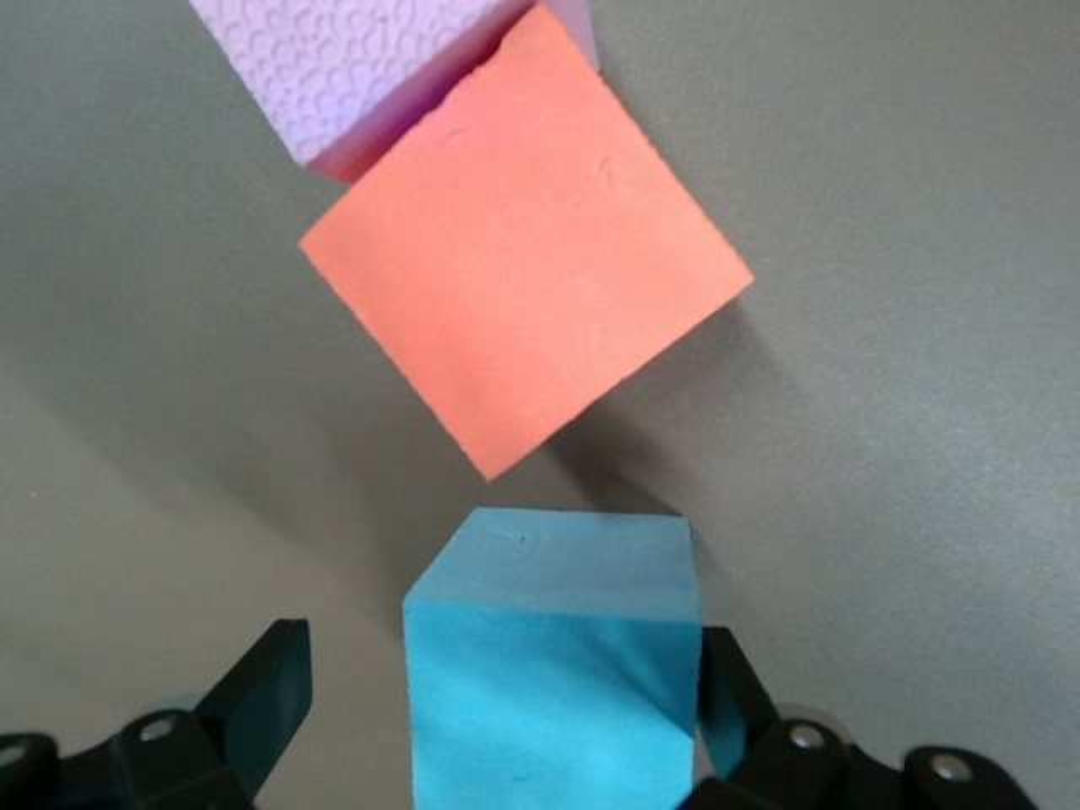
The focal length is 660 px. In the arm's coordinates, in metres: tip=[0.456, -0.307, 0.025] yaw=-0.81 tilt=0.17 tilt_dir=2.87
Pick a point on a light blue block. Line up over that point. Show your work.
Light blue block: pixel (554, 667)
Spot straight below the gripper: (504, 659)
Offset right in the image ~ 0.017 m
Offset up in the image ~ 0.016 m
Image right, in the arm's axes = (cos(yaw), sin(yaw)) = (cos(-0.81), sin(-0.81)) = (0.689, -0.724)
Image up, in the arm's axes = (-sin(yaw), cos(yaw)) = (0.724, 0.689)
Move = offset right * image right + offset up * image up = 0.017 * (0.689, -0.724) + 0.016 * (0.724, 0.689) = (0.023, -0.001) m
New position = tip + move = (0.456, -0.307) + (0.023, -0.001) = (0.479, -0.308) m
Distance to move = sqrt(0.023**2 + (-0.001)**2) = 0.023 m
Lined up to begin with (within 0.02 m)? 0.023 >= 0.02, so no
